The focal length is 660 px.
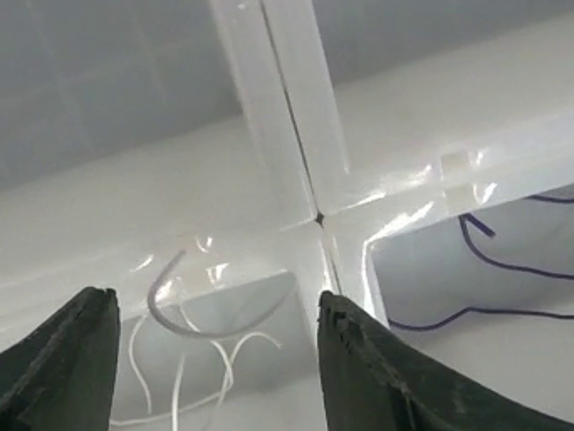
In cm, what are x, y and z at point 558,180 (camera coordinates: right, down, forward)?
(6.8, -0.9, 17.2)

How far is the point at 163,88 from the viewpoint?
0.225 metres

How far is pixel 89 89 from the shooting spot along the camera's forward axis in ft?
0.726

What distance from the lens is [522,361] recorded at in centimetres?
26.4

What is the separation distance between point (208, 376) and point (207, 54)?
0.134m

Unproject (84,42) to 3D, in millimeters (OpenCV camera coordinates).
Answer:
(-67, -58, 215)

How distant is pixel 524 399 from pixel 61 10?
0.695 feet

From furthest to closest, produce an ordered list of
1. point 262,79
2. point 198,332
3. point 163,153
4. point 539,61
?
point 198,332 → point 163,153 → point 539,61 → point 262,79

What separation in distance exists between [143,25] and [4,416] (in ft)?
0.543

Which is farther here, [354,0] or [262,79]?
[354,0]

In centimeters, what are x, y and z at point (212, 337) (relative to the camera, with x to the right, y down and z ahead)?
(-3.0, 5.0, 26.5)

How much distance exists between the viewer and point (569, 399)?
241mm

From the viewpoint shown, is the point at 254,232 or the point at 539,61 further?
the point at 539,61

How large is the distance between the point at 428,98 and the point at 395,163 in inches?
1.66

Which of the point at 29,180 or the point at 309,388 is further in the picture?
the point at 309,388

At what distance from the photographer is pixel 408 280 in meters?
0.269

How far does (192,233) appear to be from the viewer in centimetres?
16.4

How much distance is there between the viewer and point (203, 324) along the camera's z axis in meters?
0.266

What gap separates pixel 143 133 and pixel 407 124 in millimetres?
97

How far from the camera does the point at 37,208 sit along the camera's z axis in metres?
0.207

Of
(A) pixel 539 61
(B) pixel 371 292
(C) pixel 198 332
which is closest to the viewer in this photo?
(B) pixel 371 292

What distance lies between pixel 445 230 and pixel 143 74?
0.129m

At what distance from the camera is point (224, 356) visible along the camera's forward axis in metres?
0.271
